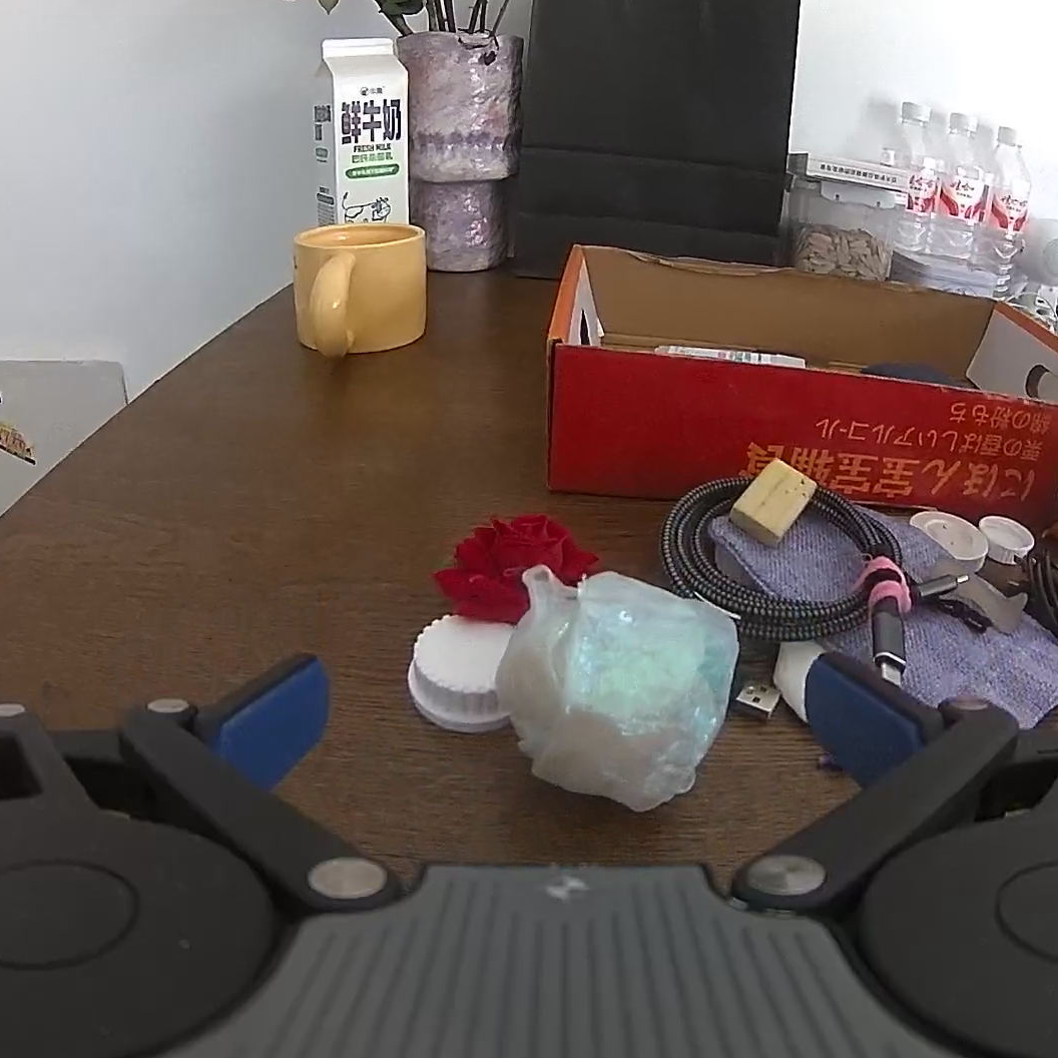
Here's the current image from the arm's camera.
Q1. To centre the milk carton at x=359, y=111 by extending the frame, which side should I extend, left or right?
[1] left
[2] right
A1. [1] left

Q2. If a pan meant to centre the yellow mug went the right way but far too far, which edge of the view would the yellow mug drift toward, left or right?
[1] left
[2] right
A2. [2] right

Q3. If the yellow mug and the white ribbed lid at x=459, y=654 were lined up directly in front of the lens without changing how far each is from it, which would be at least partly hidden, the white ribbed lid or the yellow mug?
[1] the white ribbed lid
[2] the yellow mug
A3. [2] the yellow mug

Q4. Sliding the milk carton at x=359, y=111 straight sideways out of the frame, which way is the shorter trip, left or right?
[1] left
[2] right
A4. [1] left

Q5. Pushing it away from the image centre, which direction does the yellow mug go: left or right?
[1] right
[2] left
A5. [2] left

